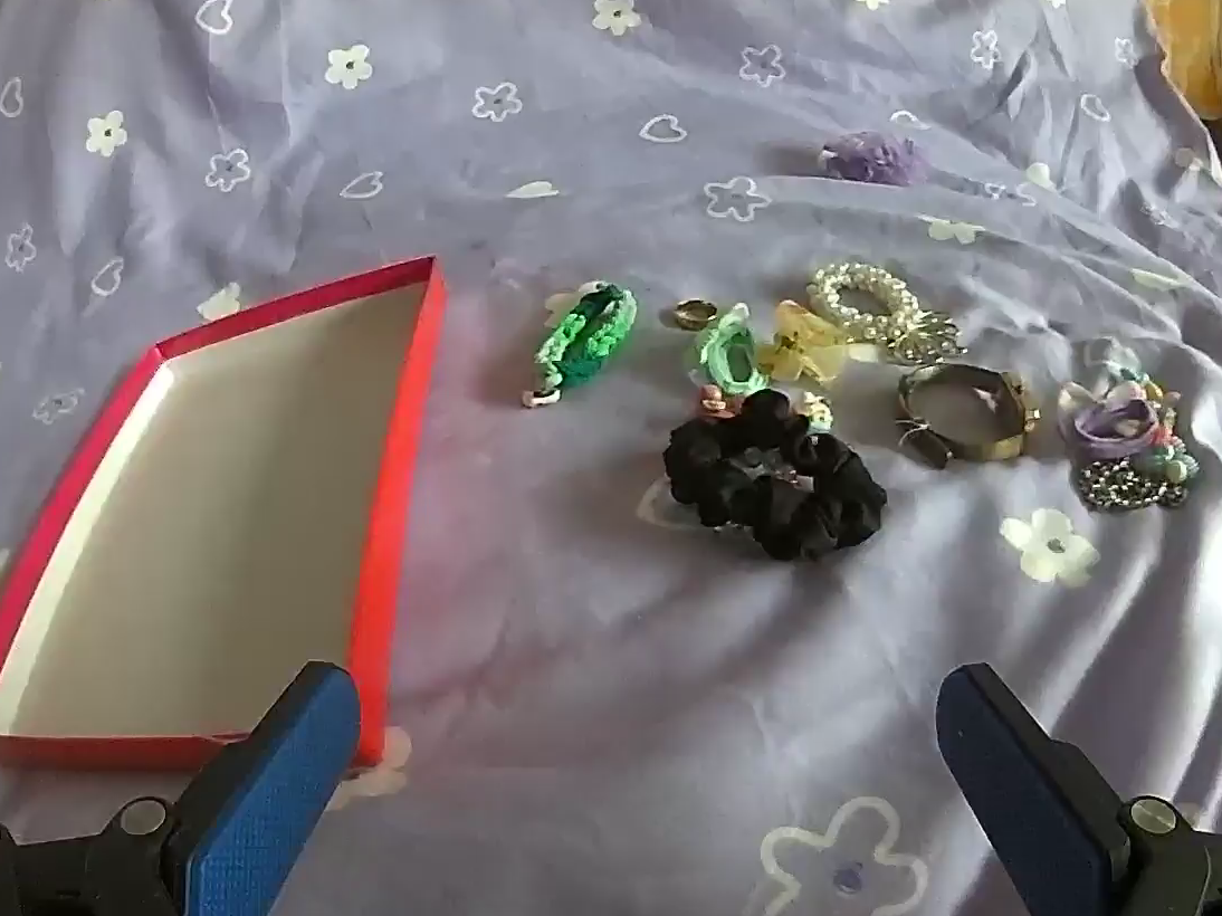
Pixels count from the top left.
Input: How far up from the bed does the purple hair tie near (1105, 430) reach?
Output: 16 mm
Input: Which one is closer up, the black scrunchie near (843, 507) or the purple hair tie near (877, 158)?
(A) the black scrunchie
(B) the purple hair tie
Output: (A) the black scrunchie
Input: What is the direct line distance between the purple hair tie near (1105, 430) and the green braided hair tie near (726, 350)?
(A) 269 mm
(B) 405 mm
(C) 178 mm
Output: (C) 178 mm
